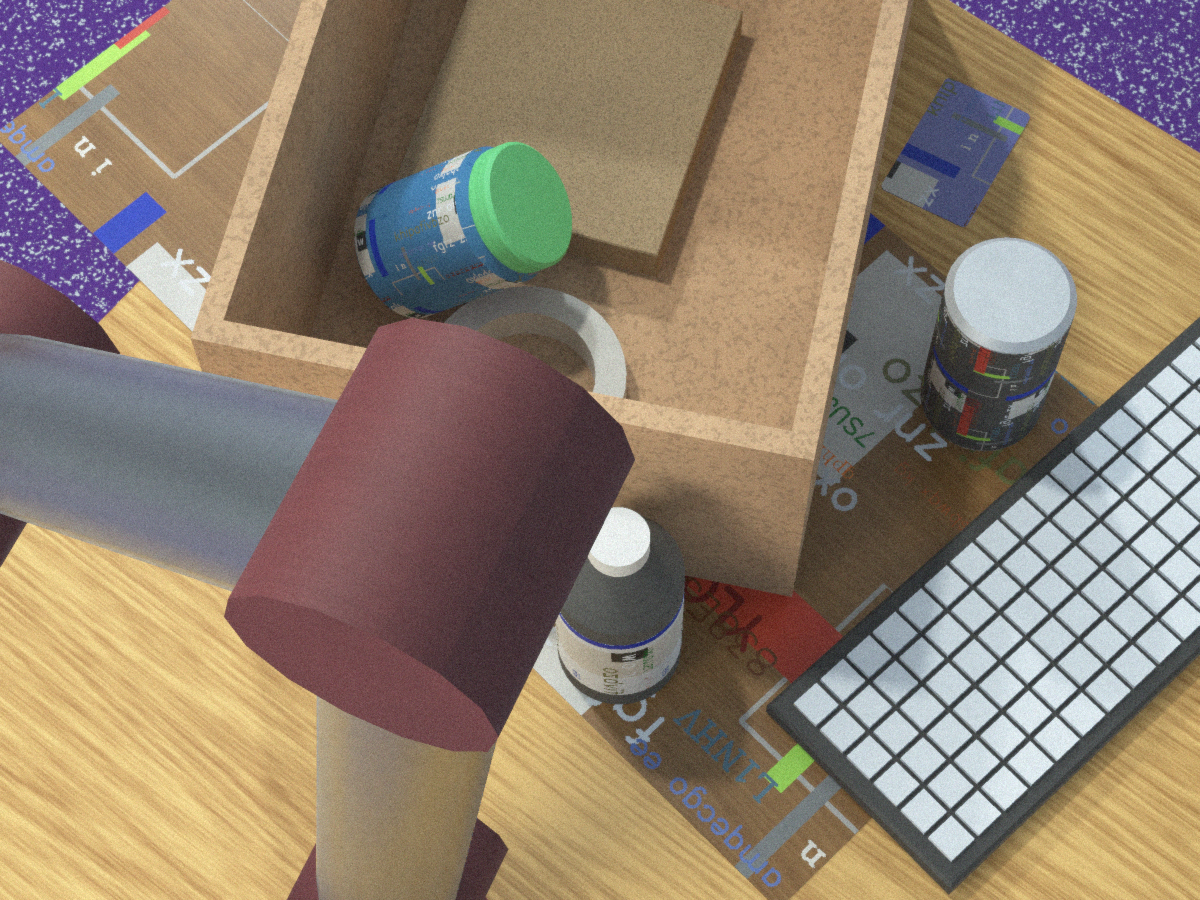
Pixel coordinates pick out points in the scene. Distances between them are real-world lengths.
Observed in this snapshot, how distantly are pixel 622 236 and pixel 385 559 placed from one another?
0.776 metres

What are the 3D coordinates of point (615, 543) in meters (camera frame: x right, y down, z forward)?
(0.007, 0.044, 1.145)

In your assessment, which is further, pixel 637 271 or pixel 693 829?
pixel 637 271

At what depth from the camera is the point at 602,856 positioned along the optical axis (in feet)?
4.036

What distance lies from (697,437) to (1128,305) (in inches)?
13.36

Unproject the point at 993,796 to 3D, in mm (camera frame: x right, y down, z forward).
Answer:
(196, 172, 1223)

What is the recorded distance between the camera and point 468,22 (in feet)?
4.628

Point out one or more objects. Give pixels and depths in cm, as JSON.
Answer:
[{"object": "box", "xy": [587, 106], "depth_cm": 138.6}, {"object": "can", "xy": [997, 343], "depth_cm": 121.4}]

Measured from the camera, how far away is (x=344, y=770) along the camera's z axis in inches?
30.20

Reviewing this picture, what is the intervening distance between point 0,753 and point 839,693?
1.409ft

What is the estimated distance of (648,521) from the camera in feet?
3.908

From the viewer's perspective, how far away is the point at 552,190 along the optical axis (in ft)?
4.267

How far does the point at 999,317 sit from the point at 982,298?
13 mm

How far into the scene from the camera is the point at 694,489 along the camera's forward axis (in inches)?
46.94

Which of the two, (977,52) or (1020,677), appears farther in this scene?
(977,52)

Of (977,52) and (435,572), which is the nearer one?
(435,572)

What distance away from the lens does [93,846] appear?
123.5 centimetres

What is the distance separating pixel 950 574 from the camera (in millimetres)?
1274
